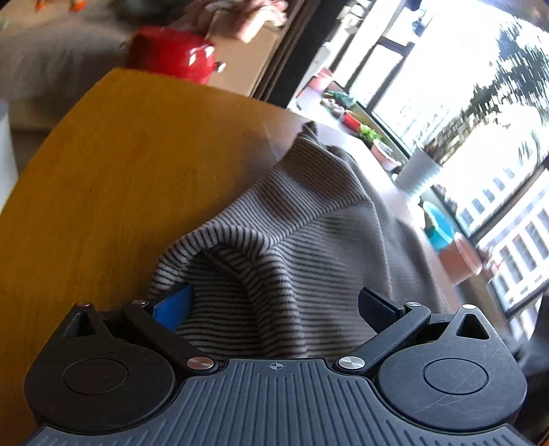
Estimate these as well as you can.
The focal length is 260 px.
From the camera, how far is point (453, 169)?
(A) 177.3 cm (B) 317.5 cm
(A) 177.3 cm
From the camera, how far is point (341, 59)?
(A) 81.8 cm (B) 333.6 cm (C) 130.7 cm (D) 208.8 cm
(B) 333.6 cm
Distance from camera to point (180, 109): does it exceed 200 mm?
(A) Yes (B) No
(A) Yes
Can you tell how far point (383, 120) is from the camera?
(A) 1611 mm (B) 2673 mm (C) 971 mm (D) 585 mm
(B) 2673 mm
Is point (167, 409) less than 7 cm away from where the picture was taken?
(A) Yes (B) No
(A) Yes
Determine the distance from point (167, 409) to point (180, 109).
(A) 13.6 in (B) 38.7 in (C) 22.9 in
(A) 13.6 in
